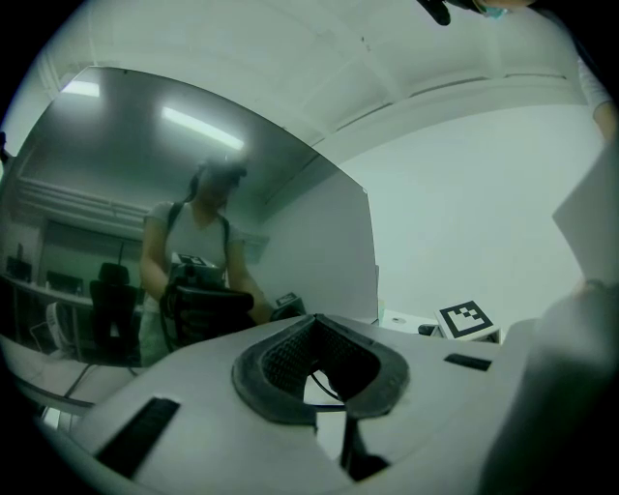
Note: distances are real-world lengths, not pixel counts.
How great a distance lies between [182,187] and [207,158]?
43mm

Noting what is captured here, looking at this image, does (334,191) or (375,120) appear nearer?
(334,191)

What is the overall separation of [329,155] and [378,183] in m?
1.579

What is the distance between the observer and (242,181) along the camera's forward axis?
15.1cm

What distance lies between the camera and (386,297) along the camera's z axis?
4.440 feet

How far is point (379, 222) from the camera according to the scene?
1543mm

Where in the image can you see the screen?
[194,214]

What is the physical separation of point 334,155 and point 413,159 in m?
1.671

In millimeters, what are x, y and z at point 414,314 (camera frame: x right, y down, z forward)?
(952, 669, 1110)

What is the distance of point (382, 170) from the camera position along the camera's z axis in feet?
5.139

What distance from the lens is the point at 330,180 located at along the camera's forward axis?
0.268 metres

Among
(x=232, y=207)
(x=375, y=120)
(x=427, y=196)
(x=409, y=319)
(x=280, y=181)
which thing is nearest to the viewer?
(x=232, y=207)

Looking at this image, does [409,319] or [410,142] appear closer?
[409,319]

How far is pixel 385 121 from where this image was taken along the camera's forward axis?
70.30 inches

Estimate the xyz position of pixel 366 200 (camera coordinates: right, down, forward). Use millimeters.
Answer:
(145, -113, 368)

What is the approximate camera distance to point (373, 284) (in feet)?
1.066

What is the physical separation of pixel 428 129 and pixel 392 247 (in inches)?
56.72

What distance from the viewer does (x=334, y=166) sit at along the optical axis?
0.282 metres
